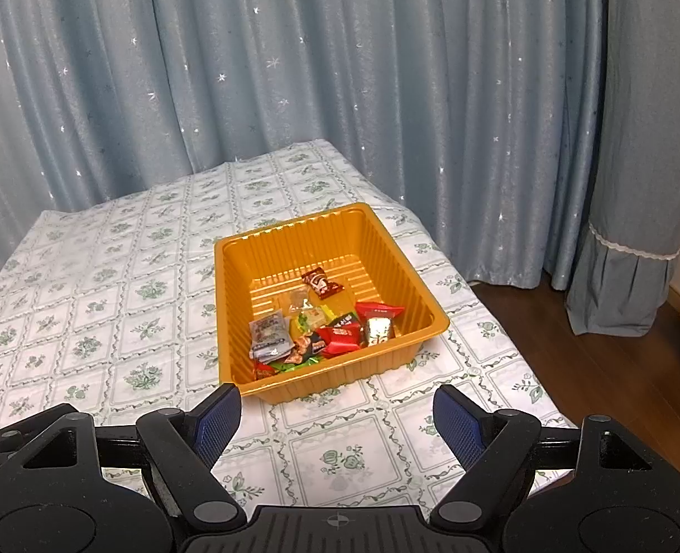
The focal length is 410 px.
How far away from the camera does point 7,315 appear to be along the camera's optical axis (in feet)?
1.97

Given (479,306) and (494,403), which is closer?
(494,403)

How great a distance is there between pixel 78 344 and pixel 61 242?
0.40 m

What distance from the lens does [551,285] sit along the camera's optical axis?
5.248ft

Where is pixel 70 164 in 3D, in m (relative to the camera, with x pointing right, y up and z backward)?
(-0.692, 0.295, -0.891)

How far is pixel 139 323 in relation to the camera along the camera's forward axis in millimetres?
543

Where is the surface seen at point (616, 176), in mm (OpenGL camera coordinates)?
(836, 310, -1045)

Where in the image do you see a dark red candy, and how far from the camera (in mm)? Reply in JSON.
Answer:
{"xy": [320, 282], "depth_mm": 536}

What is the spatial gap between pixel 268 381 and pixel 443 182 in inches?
37.30

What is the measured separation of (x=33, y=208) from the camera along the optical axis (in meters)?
0.90

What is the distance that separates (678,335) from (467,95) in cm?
126.0

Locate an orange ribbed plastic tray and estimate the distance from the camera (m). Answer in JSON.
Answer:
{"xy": [394, 252], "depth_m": 0.479}

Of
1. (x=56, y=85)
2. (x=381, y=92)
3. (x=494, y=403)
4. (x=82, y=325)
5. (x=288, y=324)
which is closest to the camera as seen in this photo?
(x=494, y=403)

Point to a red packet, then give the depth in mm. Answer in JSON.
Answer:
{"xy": [338, 338], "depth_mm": 408}

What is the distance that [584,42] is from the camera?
987 mm

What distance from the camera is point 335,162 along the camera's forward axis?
86.8cm

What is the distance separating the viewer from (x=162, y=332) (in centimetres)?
52.4

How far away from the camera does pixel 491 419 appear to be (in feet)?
0.30

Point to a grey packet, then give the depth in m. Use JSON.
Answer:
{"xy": [271, 332], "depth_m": 0.448}

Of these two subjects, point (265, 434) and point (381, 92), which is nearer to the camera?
point (265, 434)

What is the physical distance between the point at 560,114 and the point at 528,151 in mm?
175
